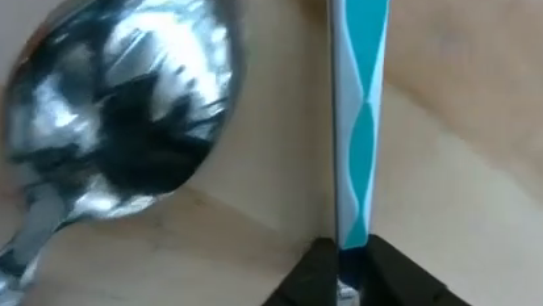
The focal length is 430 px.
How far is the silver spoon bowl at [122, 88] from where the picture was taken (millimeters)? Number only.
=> 70
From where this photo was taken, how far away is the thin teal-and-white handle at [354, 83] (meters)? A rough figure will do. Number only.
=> 0.08
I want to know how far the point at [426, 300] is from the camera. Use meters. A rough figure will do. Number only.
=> 0.07
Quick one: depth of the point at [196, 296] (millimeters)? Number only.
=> 102
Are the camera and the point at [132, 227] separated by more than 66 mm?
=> yes
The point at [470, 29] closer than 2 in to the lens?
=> no
